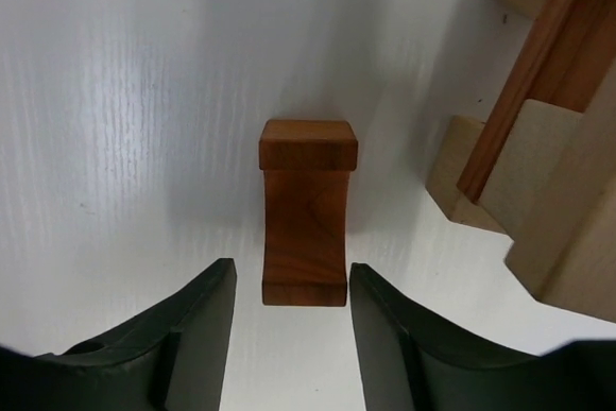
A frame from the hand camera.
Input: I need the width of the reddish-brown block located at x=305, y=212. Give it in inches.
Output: About 1.2 inches across.
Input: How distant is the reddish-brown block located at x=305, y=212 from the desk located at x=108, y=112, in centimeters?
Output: They're about 7.9 centimeters apart.
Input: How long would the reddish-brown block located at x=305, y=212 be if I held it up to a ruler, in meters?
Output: Roughly 0.064 meters.
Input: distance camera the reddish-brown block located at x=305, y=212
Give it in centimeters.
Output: The depth is 15.1 centimeters.
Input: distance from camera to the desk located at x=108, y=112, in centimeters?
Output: About 14.9 centimeters from the camera.
